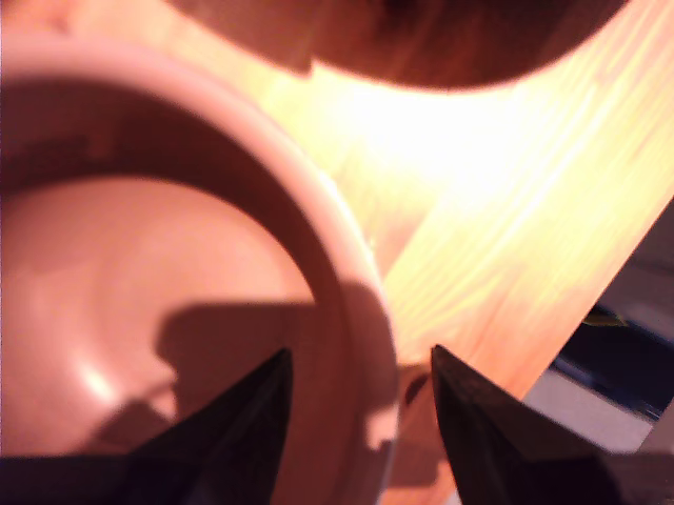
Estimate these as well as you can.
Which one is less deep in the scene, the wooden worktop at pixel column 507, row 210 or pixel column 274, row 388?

Pixel column 274, row 388

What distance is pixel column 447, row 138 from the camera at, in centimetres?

22.7 cm

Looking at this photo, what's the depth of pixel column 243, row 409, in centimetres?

9.6 cm

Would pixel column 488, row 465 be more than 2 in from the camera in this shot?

Yes

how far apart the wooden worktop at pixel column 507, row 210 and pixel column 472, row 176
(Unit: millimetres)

23 mm

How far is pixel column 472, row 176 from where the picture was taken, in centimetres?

22.7 cm

